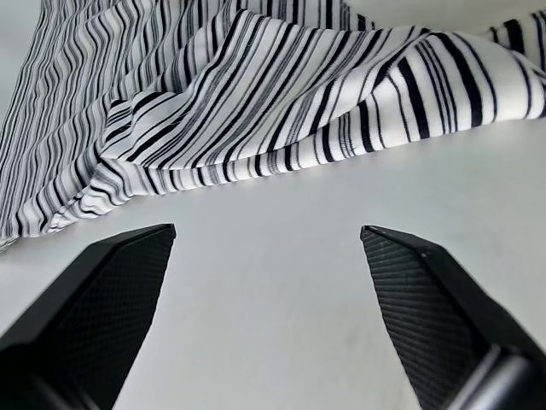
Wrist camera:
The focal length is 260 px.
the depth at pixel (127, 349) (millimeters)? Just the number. 70
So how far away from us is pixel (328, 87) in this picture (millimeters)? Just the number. 148
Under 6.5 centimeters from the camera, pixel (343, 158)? no
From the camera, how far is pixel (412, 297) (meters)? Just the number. 0.069
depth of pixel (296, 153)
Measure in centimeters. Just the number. 16.1
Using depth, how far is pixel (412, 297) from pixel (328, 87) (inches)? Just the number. 4.9
